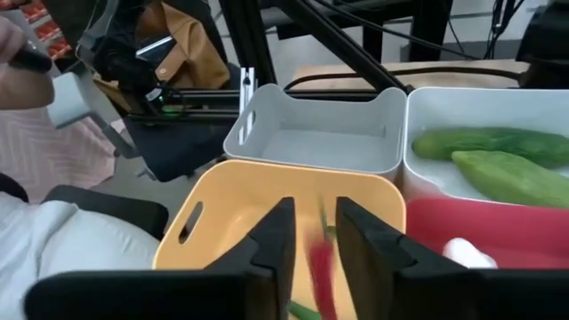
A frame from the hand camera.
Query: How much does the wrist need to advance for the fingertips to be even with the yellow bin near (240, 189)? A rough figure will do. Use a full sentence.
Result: In the gripper's forward direction, the gap from the tips to the yellow bin near (240, 189) measures 8 in.
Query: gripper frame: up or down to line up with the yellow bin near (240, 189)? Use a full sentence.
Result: To aim directly at the yellow bin near (240, 189), the end effector must shift, in its own frame, down.
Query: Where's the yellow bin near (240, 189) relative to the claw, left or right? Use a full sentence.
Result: To reach the yellow bin near (240, 189), the hand has to go left.
